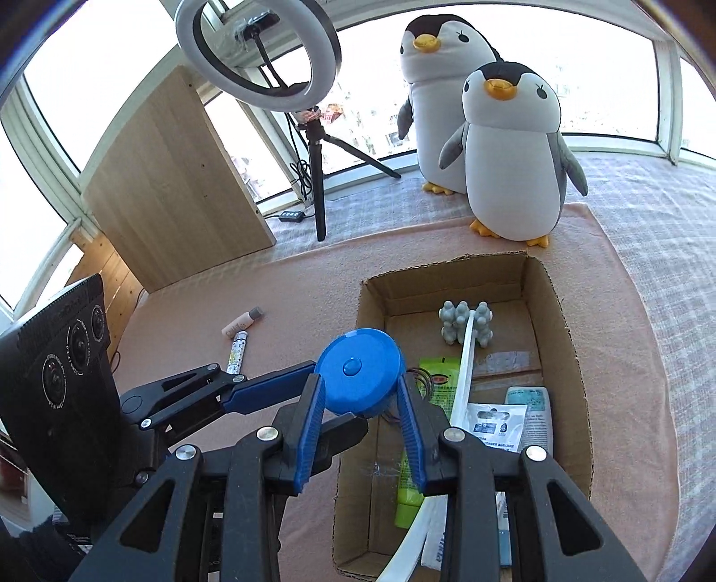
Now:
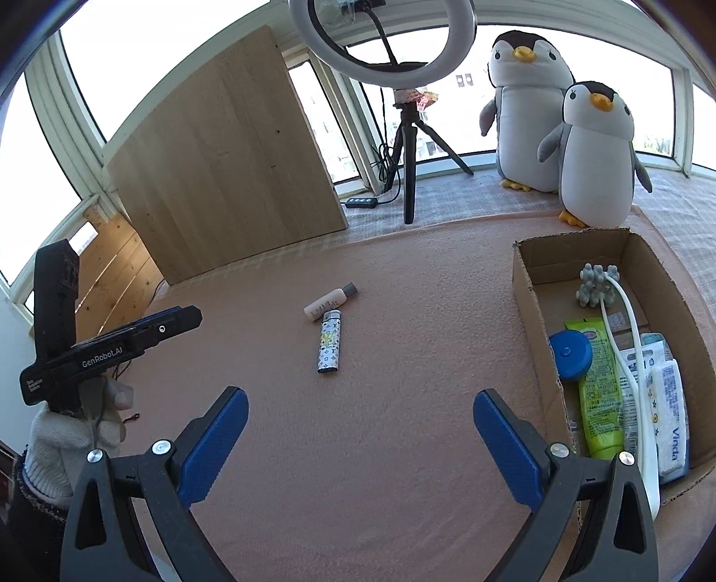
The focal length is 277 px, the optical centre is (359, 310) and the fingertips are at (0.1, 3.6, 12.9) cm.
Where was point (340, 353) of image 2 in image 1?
[239, 371]
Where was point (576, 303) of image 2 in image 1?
[442, 340]
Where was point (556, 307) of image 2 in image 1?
[418, 342]
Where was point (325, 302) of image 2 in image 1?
[235, 324]
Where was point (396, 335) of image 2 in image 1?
[279, 357]
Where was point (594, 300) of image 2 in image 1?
[461, 339]
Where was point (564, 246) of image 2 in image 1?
[431, 277]
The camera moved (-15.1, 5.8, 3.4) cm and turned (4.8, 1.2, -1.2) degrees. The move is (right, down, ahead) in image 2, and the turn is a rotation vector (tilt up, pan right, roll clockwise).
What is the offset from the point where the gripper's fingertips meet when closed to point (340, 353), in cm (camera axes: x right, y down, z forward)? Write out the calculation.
In image 1: (239, 371)
Lens distortion: too large to triangulate
Depth by eye ≈ 30.7 cm
Right of the camera = (x − centre x) × depth / focal length = (340 − 359) × 30.7 / 277 = -2.1 cm
Down from the camera = (y − centre y) × depth / focal length = (353 − 310) × 30.7 / 277 = 4.8 cm
From the fingertips = (right, down, depth) − fingertips = (-2.1, 4.8, 30.7) − (0.1, 3.6, 12.9) = (-2.2, 1.2, 17.8) cm
If I closed now, would that point be between the fingertips? no
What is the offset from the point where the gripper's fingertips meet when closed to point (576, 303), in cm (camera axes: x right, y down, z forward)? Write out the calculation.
In image 1: (442, 340)
Lens distortion: too large to triangulate
Depth by eye ≈ 22.6 cm
Right of the camera ≈ 22.9 cm
Down from the camera ≈ -0.8 cm
From the fingertips = (right, down, depth) − fingertips = (22.9, -0.8, 22.6) − (0.1, 3.6, 12.9) = (22.8, -4.4, 9.7) cm
If I closed now, would that point be between the fingertips? no
